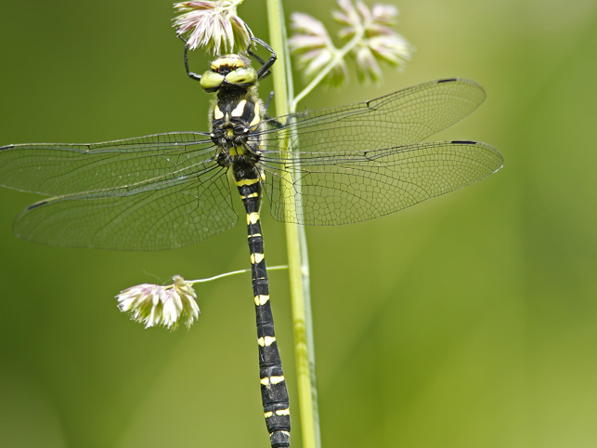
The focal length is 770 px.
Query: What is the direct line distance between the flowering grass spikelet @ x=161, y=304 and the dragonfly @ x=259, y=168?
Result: The flowering grass spikelet @ x=161, y=304 and the dragonfly @ x=259, y=168 sit about 3 centimeters from each other.
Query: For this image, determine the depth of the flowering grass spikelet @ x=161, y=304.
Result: From the viewpoint of this photo, the flowering grass spikelet @ x=161, y=304 is 13 centimeters away.
